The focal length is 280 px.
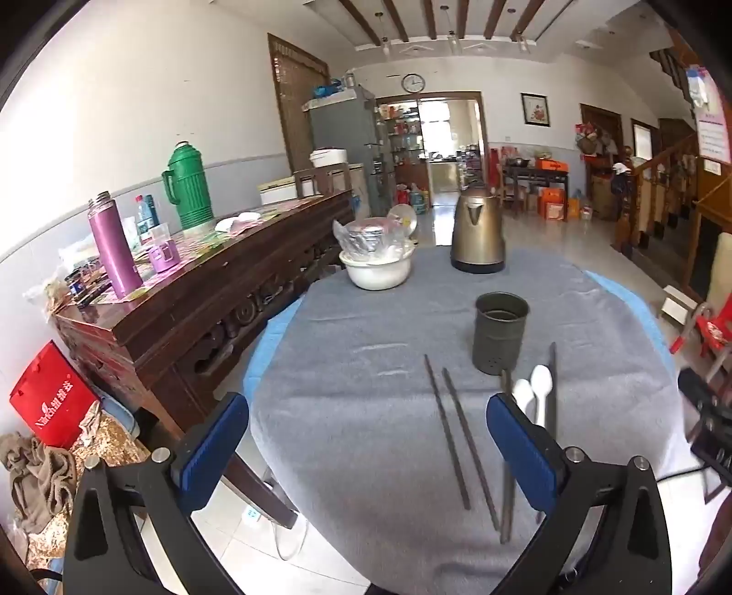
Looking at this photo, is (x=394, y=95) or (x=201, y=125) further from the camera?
(x=394, y=95)

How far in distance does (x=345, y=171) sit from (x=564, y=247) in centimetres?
232.3

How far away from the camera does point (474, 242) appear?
25.46 inches

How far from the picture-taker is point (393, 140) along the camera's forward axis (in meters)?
4.040

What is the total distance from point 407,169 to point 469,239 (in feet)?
13.710

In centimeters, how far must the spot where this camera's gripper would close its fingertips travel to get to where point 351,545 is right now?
21.4

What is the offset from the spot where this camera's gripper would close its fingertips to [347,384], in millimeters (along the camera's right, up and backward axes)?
(-27, -72, -288)

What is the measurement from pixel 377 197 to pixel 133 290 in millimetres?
2837

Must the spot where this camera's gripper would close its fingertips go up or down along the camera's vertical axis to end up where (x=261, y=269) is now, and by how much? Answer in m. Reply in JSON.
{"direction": "up", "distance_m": 0.135}

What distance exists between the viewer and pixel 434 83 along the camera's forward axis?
3.253m

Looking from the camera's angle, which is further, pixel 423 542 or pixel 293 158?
pixel 293 158

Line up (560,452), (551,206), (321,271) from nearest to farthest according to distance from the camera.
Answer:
(560,452) < (321,271) < (551,206)

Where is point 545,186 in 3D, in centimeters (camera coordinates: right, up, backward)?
(272.2, 192.9, -329.3)

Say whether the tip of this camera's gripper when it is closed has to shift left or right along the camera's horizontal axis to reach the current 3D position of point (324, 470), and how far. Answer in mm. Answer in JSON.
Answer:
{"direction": "left", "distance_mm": 49}

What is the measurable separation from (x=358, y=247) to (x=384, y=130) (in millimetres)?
3980

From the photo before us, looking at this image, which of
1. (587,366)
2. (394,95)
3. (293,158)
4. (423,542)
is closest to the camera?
(423,542)

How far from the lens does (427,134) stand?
400.1cm

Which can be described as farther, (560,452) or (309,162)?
(309,162)

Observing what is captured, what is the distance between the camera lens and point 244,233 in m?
0.567

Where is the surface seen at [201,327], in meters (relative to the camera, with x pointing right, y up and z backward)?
(-0.287, -0.024, -0.430)

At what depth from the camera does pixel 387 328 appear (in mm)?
533

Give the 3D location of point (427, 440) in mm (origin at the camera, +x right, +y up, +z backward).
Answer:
(75, -154, -313)

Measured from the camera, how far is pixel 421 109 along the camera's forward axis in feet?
12.276

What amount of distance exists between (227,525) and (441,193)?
5.161m

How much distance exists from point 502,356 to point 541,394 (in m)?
0.081

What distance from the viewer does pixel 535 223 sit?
10.285 feet

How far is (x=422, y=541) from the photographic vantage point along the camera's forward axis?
0.204 meters
